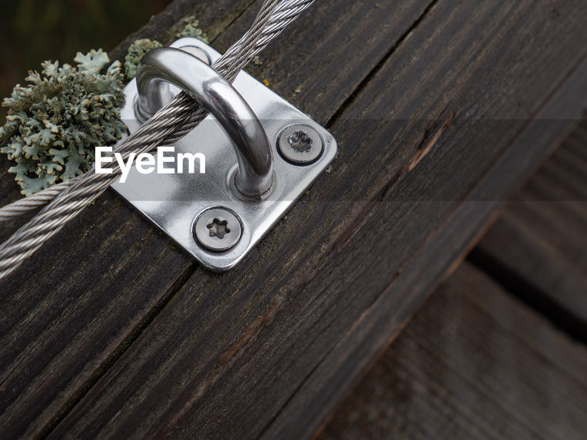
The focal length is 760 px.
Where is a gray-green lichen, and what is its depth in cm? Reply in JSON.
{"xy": [61, 120], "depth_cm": 14.7}
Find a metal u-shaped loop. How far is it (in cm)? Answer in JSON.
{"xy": [213, 104], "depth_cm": 12.4}
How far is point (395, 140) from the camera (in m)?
0.155
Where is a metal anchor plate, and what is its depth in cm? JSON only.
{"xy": [215, 188], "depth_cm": 14.8}
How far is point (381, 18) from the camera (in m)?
0.164
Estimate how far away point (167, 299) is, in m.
0.138
